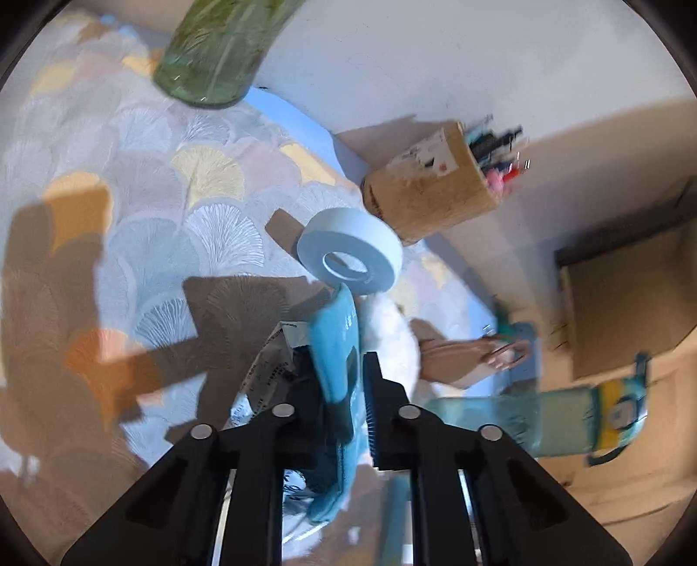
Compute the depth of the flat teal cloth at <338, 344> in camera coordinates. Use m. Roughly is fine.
0.10 m.
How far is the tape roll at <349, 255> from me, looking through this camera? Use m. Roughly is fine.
0.16 m.
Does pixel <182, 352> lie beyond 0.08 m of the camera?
Yes.
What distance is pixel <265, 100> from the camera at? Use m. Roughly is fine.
0.20 m.
